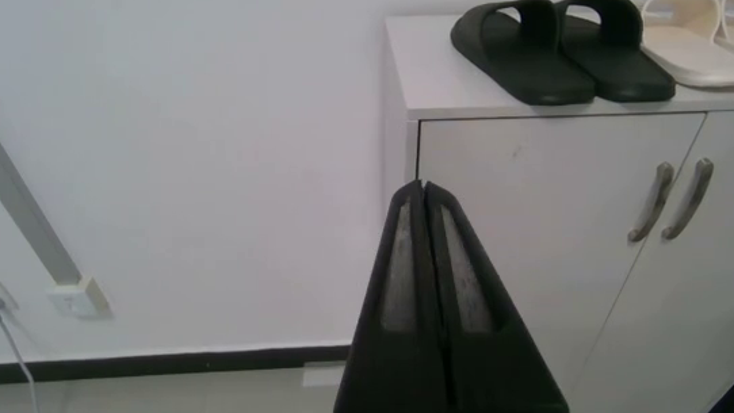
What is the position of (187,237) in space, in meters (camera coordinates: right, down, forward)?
(-0.296, 0.051, 0.733)

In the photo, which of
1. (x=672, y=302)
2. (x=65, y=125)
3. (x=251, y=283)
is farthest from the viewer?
(x=251, y=283)

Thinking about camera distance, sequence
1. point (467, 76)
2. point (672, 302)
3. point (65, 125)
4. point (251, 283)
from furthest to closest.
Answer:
point (251, 283), point (65, 125), point (672, 302), point (467, 76)

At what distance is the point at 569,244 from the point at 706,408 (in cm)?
49.4

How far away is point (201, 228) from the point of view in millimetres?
723

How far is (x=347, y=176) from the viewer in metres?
0.68

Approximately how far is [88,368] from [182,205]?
49.2 cm

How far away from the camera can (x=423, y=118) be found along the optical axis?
1.054 feet

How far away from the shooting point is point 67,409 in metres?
0.89

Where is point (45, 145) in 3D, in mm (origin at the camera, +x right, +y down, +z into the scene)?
(-451, -85, 631)

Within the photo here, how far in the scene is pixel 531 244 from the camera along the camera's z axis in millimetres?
413

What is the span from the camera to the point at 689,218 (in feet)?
1.31

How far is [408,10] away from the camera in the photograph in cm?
55.3

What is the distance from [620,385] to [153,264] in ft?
2.50

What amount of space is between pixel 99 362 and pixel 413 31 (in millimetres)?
889

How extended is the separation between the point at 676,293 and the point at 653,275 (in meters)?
0.05

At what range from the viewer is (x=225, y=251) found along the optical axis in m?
0.75

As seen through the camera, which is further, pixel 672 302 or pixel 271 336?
pixel 271 336

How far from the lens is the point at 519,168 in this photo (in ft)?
1.17

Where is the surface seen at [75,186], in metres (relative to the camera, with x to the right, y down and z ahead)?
(-0.436, -0.030, 0.669)

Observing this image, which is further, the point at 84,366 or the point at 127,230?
the point at 84,366

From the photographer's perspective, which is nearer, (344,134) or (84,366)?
(344,134)

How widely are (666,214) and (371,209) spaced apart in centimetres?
41.7
